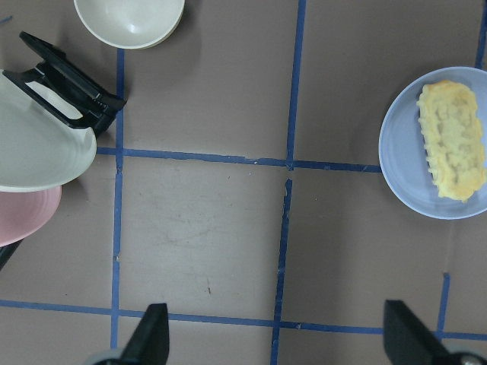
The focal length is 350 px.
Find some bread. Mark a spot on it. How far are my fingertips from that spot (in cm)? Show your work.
Where the fingertips would meet: pixel (272, 310), depth ≈ 16.0 cm
Bread: pixel (447, 103), depth ≈ 43.5 cm
Ahead = object depth - fingertip depth = 43.5 - 16.0 = 27.5 cm
Right of the fingertips ≈ 23.6 cm
Down from the fingertips ≈ -15.7 cm
Total distance = √(ahead² + right² + down²) = √(27.5² + 23.6² + (-15.7)²) = 39.5 cm
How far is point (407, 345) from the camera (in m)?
0.12
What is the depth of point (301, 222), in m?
0.50
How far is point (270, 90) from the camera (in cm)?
48.1
